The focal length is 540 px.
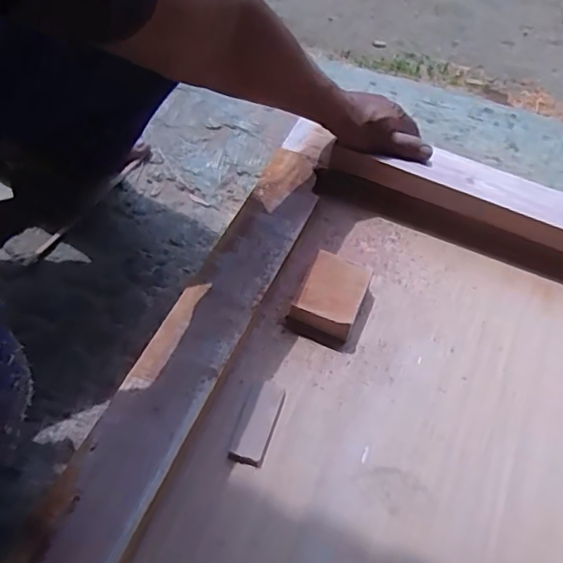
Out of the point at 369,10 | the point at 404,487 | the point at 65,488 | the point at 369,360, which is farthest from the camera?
the point at 369,10

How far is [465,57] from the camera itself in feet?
4.008

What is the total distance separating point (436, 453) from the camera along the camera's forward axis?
0.503 metres

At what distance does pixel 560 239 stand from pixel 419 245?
0.509 ft

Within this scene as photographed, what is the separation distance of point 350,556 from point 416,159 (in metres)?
0.439

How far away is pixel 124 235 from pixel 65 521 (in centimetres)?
38.7

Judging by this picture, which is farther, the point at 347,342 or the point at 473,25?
the point at 473,25

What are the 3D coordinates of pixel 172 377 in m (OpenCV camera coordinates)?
(-0.100, 0.088, 0.495)

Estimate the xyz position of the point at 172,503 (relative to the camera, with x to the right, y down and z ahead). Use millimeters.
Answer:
(-93, 190, 463)

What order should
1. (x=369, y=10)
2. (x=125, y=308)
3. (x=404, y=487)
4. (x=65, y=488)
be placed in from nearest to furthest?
1. (x=65, y=488)
2. (x=404, y=487)
3. (x=125, y=308)
4. (x=369, y=10)

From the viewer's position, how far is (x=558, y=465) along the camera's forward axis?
1.659 ft

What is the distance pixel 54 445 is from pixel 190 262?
26.4 cm

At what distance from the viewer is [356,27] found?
1249 millimetres

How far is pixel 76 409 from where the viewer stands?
56.9cm

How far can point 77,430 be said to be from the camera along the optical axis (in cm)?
55.7

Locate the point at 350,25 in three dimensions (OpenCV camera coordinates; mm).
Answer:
(161, -592, 1250)

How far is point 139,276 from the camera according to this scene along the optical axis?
674 mm

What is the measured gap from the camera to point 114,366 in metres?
0.601

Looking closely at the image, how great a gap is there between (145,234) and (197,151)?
0.172 metres

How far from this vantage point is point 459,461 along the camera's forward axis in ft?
1.643

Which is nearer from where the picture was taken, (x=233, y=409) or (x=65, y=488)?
(x=65, y=488)

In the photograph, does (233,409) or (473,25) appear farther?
(473,25)

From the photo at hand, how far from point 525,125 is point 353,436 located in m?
0.661
